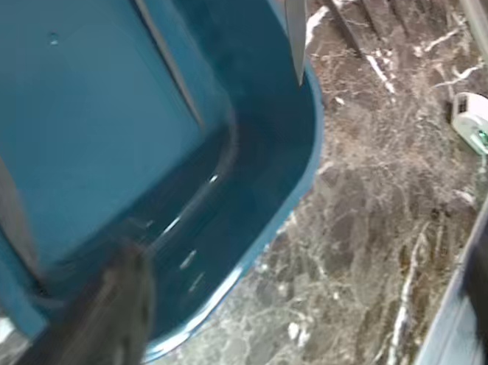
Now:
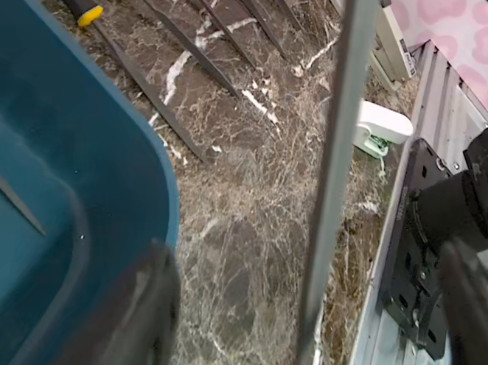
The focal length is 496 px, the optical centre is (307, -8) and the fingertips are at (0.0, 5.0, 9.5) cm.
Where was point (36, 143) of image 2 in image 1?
[206, 52]
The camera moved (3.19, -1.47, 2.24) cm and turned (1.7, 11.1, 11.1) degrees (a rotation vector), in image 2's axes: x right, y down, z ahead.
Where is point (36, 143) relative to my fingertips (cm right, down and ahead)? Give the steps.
Same point in image 1: (206, 52)
Lens distortion: small
Without the rotation = (206, 52) rotated by (-1.7, -11.1, -11.1) degrees = (117, 100)
Shift in x = 117 − 36 = 81 px
Pixels from centre = 117 − 307 = -190 px
Depth = (focal length × move right − pixels from centre × move ahead) / shift = (496 × 3.19 − (-190) × 2.24) / 81 = (1582.24 − (-425.6)) / 81 = 2007.84 / 81 = 24.8 cm
Right of the camera ≈ -13.5 cm
Down from the camera ≈ 7.1 cm
Offset = (right, down, depth) − fingertips = (-13.5, 7.1, 24.8) − (0.0, 5.0, 9.5) = (-13.5, 2.1, 15.3) cm
Would the fingertips close on that exact spot? no
